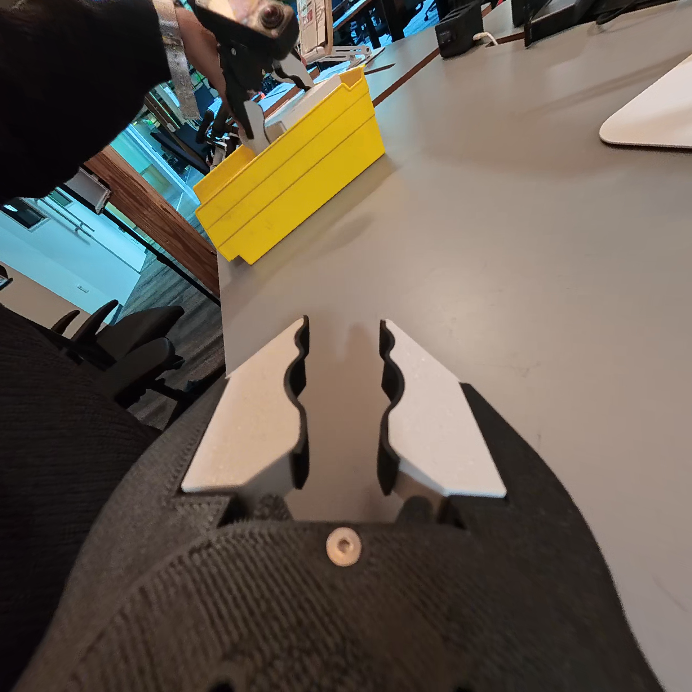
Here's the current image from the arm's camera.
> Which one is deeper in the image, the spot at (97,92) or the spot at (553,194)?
The spot at (97,92) is deeper.
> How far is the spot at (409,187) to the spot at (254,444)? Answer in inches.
14.0 inches or so.
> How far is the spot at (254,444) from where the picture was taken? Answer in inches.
Depth: 2.8 inches.
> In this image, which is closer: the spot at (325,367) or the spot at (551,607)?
The spot at (551,607) sits closer.
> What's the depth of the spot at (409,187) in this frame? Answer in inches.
Close to 13.4 inches.
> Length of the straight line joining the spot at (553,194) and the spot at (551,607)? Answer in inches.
Best guess: 10.6 inches.
